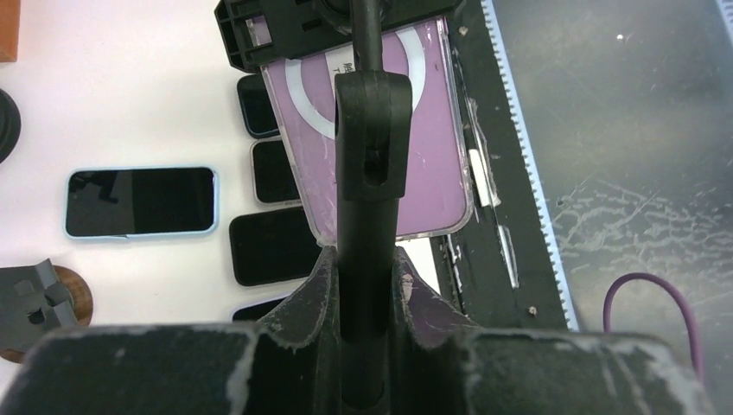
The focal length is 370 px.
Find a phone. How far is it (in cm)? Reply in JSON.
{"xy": [149, 201], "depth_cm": 38.7}
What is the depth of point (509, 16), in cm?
48.6
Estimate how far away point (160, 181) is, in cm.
39.2
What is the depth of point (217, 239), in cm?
39.6
